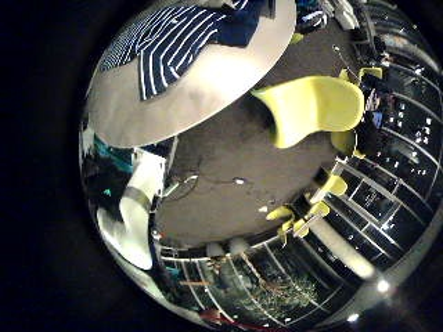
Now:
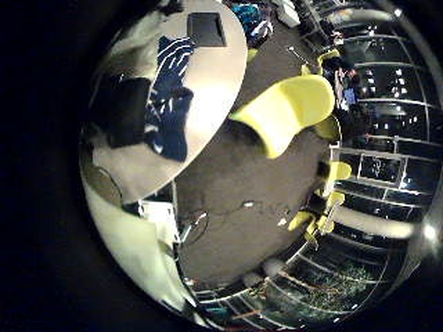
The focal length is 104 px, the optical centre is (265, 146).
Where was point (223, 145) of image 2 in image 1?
[236, 118]
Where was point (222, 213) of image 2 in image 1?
[212, 181]
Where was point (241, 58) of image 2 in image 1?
[285, 38]
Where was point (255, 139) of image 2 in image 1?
[269, 122]
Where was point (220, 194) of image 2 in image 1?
[217, 162]
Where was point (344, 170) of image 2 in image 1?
[339, 186]
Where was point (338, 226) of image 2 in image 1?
[311, 235]
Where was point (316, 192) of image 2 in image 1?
[305, 196]
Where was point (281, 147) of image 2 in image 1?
[291, 140]
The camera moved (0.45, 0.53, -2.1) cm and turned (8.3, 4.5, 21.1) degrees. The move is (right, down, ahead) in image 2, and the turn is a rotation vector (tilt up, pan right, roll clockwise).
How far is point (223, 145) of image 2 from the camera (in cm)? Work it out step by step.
Same point in image 1: (236, 118)
Lens distortion: small
With the camera's turn undone = (236, 118) rotated by (-8.3, -4.5, -21.1) degrees = (222, 147)
Shift in y = 147 - 145 = 2 px, too small to triangulate
Depth ~ 101.9 cm
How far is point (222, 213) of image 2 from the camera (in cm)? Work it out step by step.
Same point in image 1: (212, 181)
Lens distortion: too large to triangulate
Depth ~ 103.4 cm
